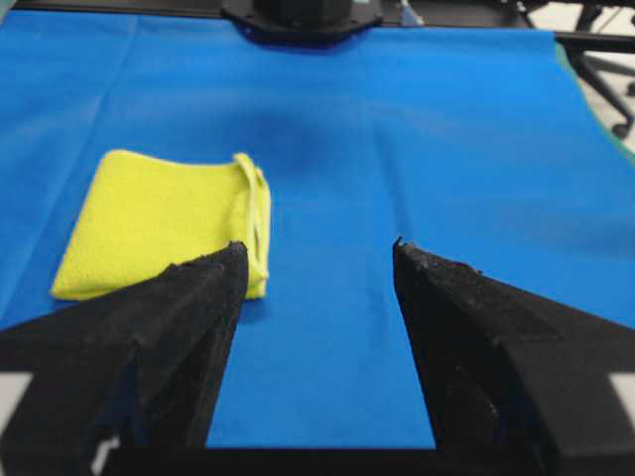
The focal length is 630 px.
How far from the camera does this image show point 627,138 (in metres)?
2.076

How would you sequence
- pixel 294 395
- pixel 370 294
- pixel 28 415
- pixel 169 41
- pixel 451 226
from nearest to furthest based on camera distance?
pixel 28 415 < pixel 294 395 < pixel 370 294 < pixel 451 226 < pixel 169 41

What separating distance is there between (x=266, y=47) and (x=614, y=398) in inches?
27.44

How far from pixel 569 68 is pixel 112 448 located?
2.518ft

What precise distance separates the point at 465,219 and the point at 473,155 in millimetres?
97

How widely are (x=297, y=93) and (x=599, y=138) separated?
30.9cm

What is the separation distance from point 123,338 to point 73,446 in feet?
0.054

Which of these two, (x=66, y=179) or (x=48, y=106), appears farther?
(x=48, y=106)

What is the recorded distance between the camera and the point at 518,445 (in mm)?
87

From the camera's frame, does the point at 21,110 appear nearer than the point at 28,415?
No

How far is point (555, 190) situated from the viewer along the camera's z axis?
559 millimetres

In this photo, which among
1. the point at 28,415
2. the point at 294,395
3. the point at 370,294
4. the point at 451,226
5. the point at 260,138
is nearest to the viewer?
the point at 28,415

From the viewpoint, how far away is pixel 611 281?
0.477m

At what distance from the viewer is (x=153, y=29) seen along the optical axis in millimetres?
755

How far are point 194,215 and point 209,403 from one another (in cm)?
36.5

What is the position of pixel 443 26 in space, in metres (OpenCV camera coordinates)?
(0.176, -0.268, 0.813)

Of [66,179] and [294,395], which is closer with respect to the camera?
[294,395]

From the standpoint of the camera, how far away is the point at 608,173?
58.4 centimetres

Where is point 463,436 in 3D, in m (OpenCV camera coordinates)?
(0.031, 0.039, 0.122)

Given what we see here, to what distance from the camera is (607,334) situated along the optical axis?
0.095 meters

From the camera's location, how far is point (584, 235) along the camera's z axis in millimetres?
516

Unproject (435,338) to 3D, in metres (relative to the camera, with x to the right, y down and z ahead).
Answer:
(0.027, 0.022, 0.134)

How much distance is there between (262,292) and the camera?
442 millimetres
